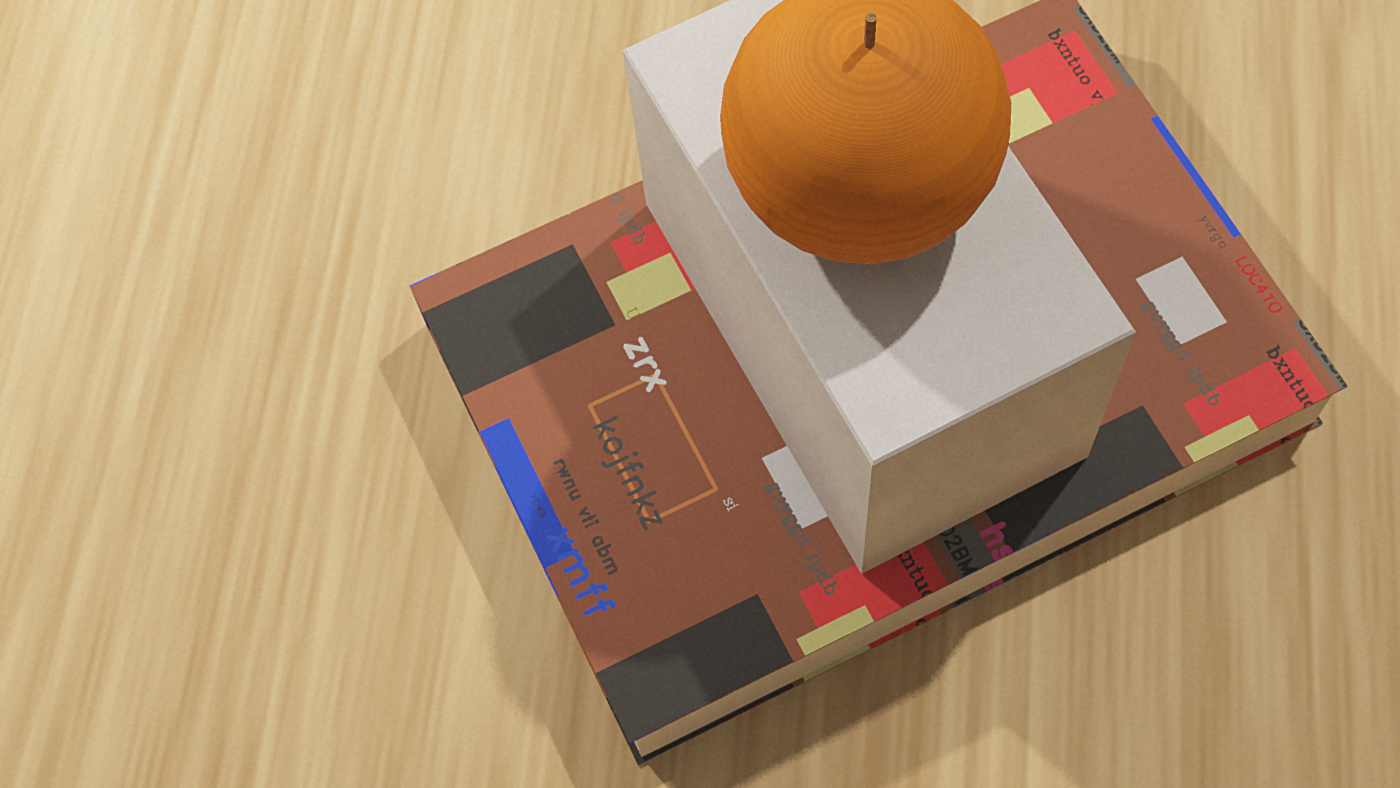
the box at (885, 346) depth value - 0.46 metres
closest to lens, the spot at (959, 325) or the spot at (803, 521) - the spot at (959, 325)
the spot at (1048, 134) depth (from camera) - 0.57 metres
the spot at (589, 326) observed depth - 0.56 metres
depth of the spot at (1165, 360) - 0.54 metres
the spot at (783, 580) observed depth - 0.52 metres
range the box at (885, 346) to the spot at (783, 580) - 0.09 metres
